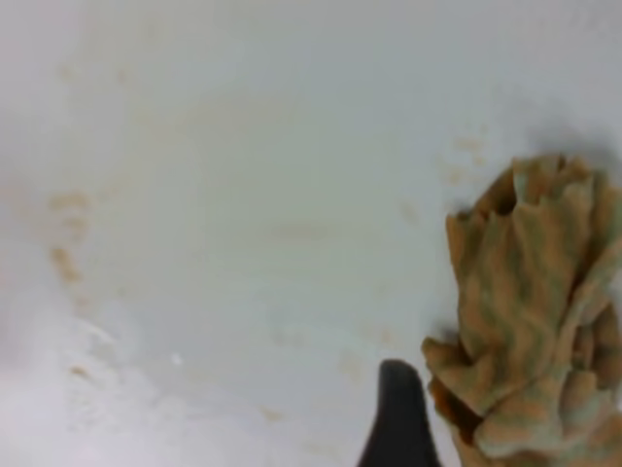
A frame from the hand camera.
the point at x=143, y=275 depth estimate: 28.2 cm.
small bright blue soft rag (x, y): No small bright blue soft rag in this image.
the rag at x=530, y=321 range from camera: 20.6 cm.
